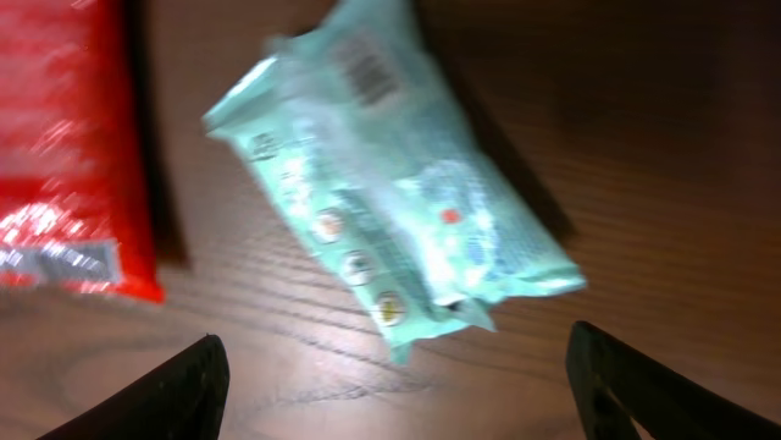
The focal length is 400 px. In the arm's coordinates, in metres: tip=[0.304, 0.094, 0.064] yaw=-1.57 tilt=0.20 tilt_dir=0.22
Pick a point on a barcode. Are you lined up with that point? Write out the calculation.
Barcode: at (375, 84)
Going straight down, the gripper lands at: (393, 281)
Gap right in the picture ~ -0.006 m
Gap up in the picture ~ 0.068 m
Picture right, in the arm's axes = (cos(yaw), sin(yaw)) = (cos(-1.57), sin(-1.57)) = (0.001, -1.000)
Picture up, in the arm's axes = (-sin(yaw), cos(yaw)) = (1.000, 0.001)
Move = gap right * picture right + gap up * picture up = -0.006 * (0.001, -1.000) + 0.068 * (1.000, 0.001) = (0.068, 0.006) m
New position = tip + move = (0.304, 0.094) + (0.068, 0.006) = (0.372, 0.100) m
Distance to move = sqrt(0.068**2 + 0.006**2) = 0.068 m
Lined up (within 0.02 m)? 0.068 >= 0.02, so no
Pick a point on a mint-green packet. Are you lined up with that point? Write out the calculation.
Mint-green packet: at (339, 121)
Going straight down, the gripper lands at: (393, 281)
Gap right in the picture ~ -0.018 m
Gap up in the picture ~ 0.056 m
Picture right, in the arm's axes = (cos(yaw), sin(yaw)) = (cos(-1.57), sin(-1.57)) = (0.001, -1.000)
Picture up, in the arm's axes = (-sin(yaw), cos(yaw)) = (1.000, 0.001)
Move = gap right * picture right + gap up * picture up = -0.018 * (0.001, -1.000) + 0.056 * (1.000, 0.001) = (0.056, 0.018) m
New position = tip + move = (0.304, 0.094) + (0.056, 0.018) = (0.360, 0.112) m
Distance to move = sqrt(0.056**2 + 0.018**2) = 0.059 m
Lined up (within 0.02 m)? 0.059 >= 0.02, so no
